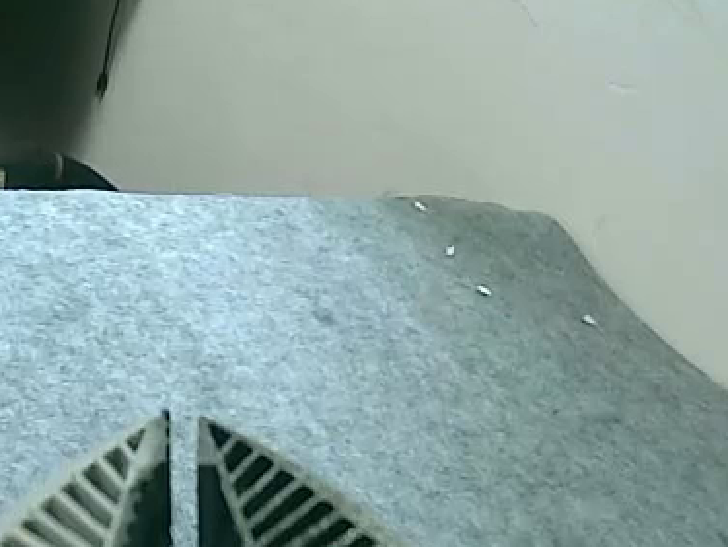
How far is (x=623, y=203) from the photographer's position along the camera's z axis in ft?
1.978

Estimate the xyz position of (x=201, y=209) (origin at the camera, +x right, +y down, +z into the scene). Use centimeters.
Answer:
(-7.7, -3.1, 41.4)

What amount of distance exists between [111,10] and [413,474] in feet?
3.150

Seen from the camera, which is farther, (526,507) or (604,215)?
(604,215)

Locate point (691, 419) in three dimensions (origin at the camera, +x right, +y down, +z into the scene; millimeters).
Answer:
(145, 65, 407)

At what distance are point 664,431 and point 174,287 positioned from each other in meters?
0.219

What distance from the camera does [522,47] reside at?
2.195 feet

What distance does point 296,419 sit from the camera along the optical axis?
31.8 cm

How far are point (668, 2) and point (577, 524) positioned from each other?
0.390m

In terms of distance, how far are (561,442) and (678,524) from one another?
5.1 centimetres

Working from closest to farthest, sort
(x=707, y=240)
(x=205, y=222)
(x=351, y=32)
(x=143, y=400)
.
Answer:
(x=143, y=400), (x=205, y=222), (x=707, y=240), (x=351, y=32)

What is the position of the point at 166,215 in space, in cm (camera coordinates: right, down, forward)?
(-9.1, -2.7, 40.1)

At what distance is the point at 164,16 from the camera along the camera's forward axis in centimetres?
102.6

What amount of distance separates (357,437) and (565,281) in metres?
0.197

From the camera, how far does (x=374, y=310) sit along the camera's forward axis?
1.294 ft

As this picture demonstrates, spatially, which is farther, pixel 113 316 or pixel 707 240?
pixel 707 240

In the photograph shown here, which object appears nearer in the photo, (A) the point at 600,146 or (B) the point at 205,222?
(B) the point at 205,222

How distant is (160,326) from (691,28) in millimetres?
413

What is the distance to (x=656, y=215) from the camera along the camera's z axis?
589mm

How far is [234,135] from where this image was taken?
936 mm

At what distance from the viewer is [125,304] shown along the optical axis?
34.0 cm

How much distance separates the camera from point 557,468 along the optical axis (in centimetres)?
34.7

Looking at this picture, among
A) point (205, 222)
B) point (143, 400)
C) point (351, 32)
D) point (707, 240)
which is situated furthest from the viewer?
point (351, 32)
